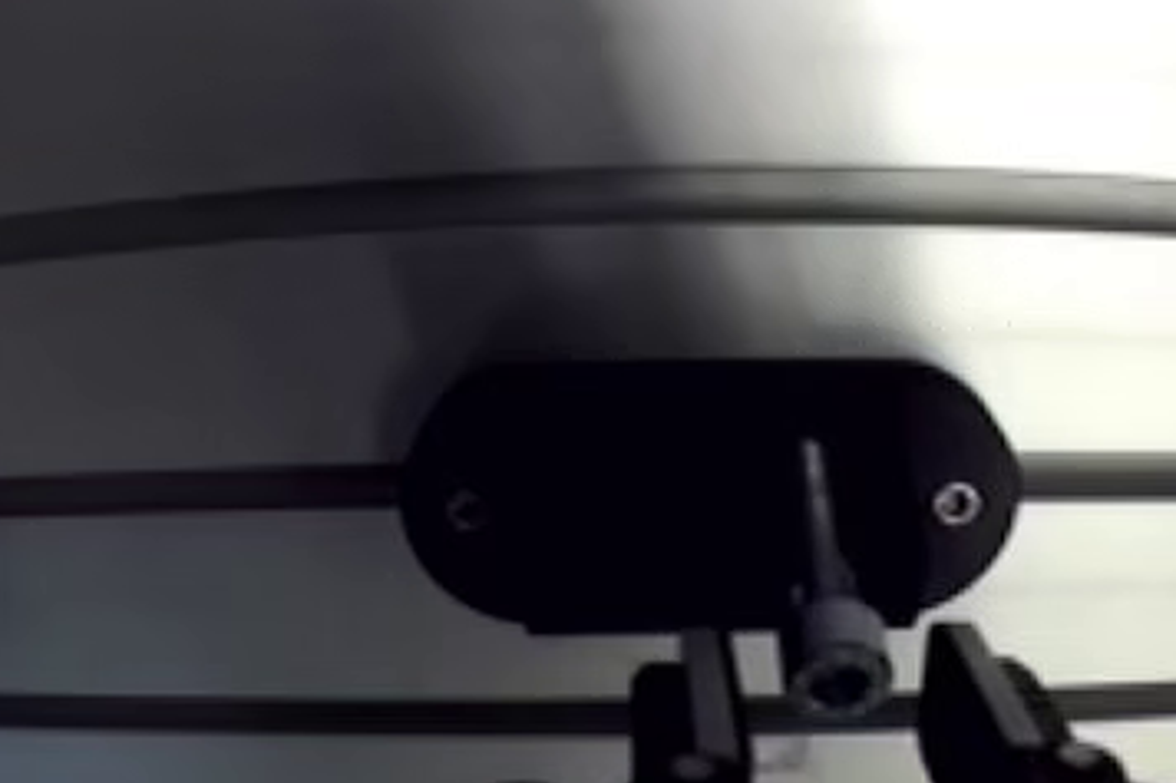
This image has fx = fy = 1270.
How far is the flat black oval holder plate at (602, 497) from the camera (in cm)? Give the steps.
Real size: about 10.4 cm
Opposite edges: (398, 497), (1019, 497)
Size in the image = 1019 - 398 = 621 px
Depth = focal length * real size / size in the image = 1270 * 10.4 / 621 = 21.3 cm
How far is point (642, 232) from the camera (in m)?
0.197
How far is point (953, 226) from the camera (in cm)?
19.6
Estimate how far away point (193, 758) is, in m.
0.251
